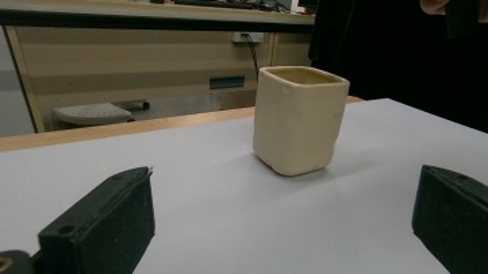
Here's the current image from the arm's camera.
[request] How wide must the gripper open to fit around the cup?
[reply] 9.5 cm or so.
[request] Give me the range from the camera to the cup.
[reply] Around 28.2 cm.
